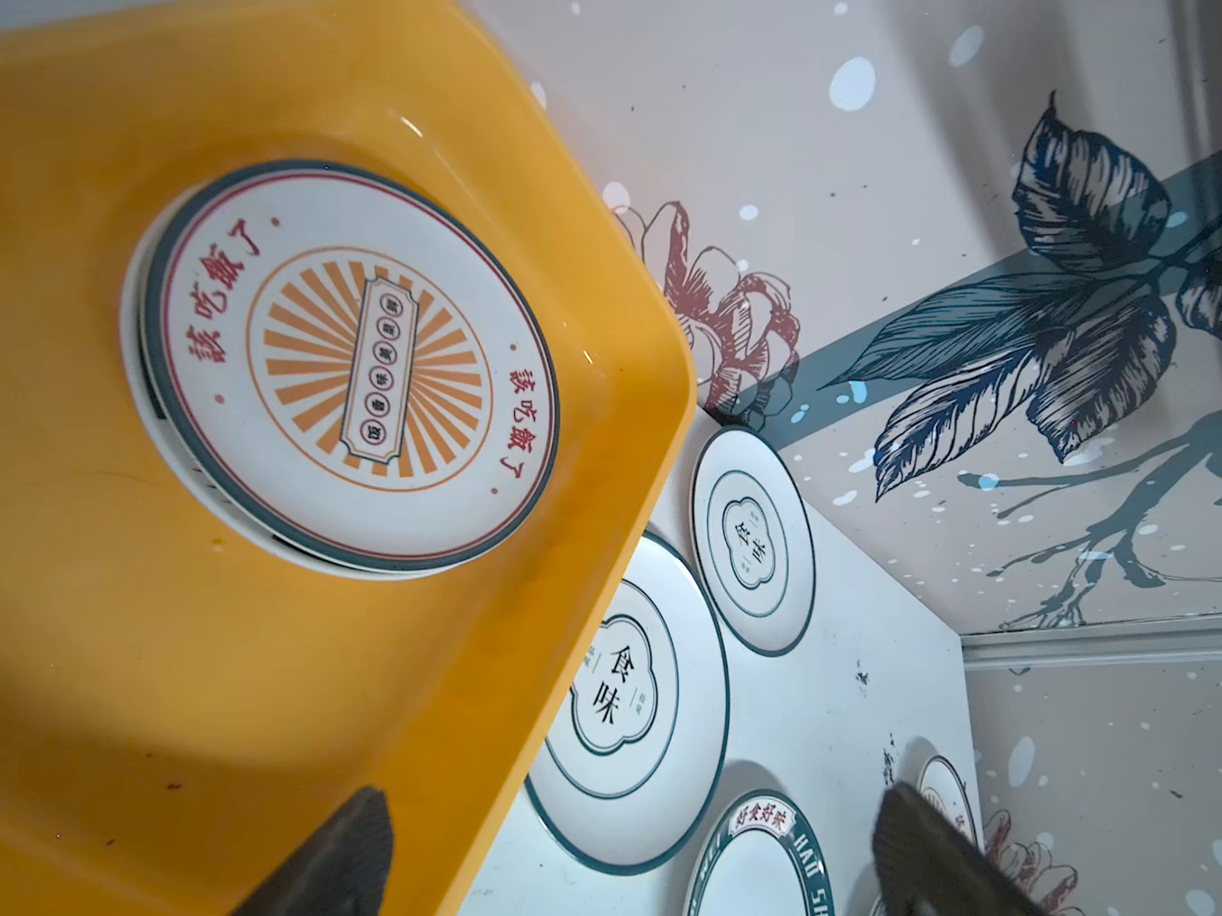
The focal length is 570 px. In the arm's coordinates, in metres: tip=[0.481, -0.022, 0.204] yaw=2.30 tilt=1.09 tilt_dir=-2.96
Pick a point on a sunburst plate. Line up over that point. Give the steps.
Sunburst plate: pixel (352, 364)
Going straight down, the gripper lands at: (276, 775)
Gap right in the image ~ -0.009 m, after correcting for the viewing angle (in raw pixels, the point is right of the landing spot)
Gap up in the image ~ 0.158 m
Image right, in the arm's axes = (cos(yaw), sin(yaw)) = (cos(2.30), sin(2.30)) = (-0.666, 0.746)
Image up, in the arm's axes = (-sin(yaw), cos(yaw)) = (-0.746, -0.666)
Move = gap right * image right + gap up * image up = -0.009 * (-0.666, 0.746) + 0.158 * (-0.746, -0.666) = (-0.112, -0.112) m
New position = tip + move = (0.481, -0.022) + (-0.112, -0.112) = (0.369, -0.134) m
Length of the move = sqrt((-0.112)**2 + (-0.112)**2) = 0.158 m
Already lined up (within 0.02 m)? 0.158 >= 0.02, so no
